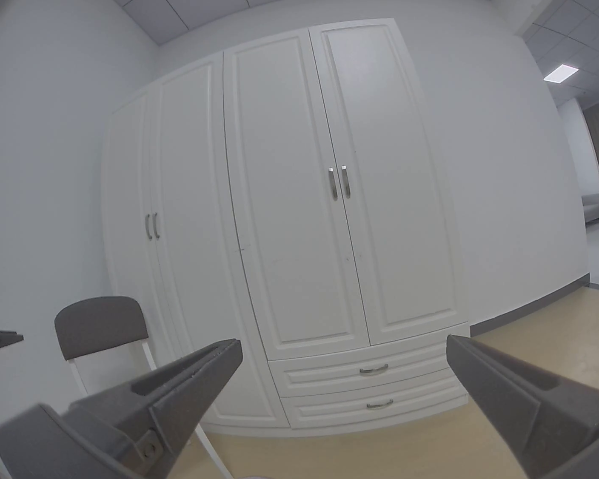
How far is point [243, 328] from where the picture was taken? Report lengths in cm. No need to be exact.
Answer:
Maybe 82 cm.
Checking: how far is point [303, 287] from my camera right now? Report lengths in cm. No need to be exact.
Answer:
I'd say 77 cm.
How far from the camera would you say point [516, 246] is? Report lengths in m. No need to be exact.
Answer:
Point [516, 246] sits about 1.04 m away.
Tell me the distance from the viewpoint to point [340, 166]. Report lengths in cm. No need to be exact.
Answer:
It's 73 cm away.
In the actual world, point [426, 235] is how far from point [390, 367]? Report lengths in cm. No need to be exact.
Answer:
My estimate is 52 cm.
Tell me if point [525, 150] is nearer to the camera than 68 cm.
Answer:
no
